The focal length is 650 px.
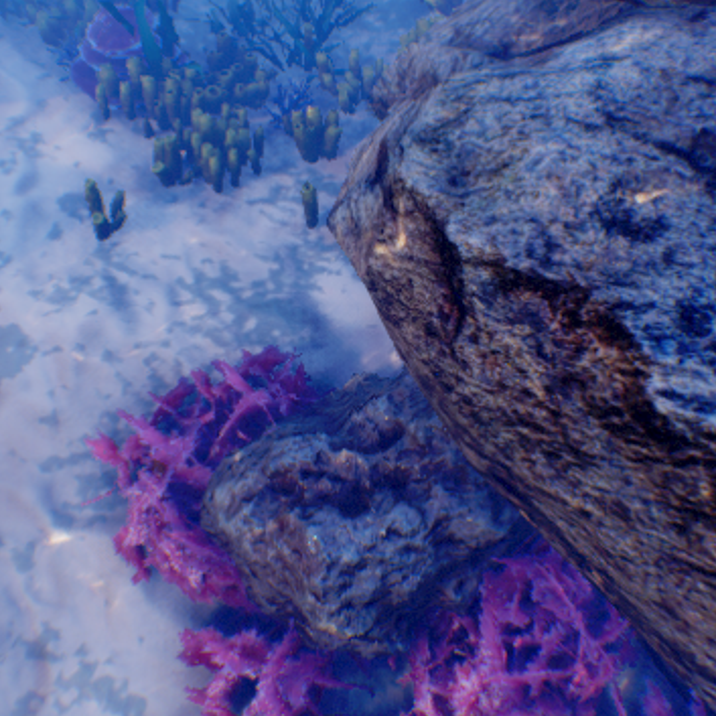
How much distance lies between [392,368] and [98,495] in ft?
9.18

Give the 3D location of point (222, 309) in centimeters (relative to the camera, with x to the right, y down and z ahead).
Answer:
(-137, -51, 649)

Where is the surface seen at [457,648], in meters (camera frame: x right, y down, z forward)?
(0.68, 1.98, 4.64)

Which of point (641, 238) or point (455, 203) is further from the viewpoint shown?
point (455, 203)

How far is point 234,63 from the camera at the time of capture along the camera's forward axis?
8.46 m

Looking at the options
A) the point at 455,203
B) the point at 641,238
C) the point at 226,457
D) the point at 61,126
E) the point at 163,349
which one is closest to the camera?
the point at 641,238

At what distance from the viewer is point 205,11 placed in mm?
9127

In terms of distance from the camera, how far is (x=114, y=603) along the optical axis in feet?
17.4

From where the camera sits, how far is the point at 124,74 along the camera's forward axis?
764 centimetres

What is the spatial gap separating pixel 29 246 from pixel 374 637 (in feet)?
16.9

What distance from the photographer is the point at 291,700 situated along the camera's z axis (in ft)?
15.7

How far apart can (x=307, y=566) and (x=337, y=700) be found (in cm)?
149

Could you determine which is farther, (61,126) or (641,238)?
(61,126)

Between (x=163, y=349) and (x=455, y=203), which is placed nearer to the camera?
(x=455, y=203)

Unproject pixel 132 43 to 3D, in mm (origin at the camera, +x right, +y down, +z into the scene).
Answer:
(-2687, -3759, 7429)

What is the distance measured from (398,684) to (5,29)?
931 cm

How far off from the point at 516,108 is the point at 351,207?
1.19 metres

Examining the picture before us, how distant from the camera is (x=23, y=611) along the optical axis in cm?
528

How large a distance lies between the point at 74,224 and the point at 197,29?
389cm

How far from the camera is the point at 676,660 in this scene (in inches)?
138

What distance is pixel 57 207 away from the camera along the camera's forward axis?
7.00 m

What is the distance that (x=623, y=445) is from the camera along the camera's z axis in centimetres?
274

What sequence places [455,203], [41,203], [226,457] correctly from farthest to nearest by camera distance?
1. [41,203]
2. [226,457]
3. [455,203]
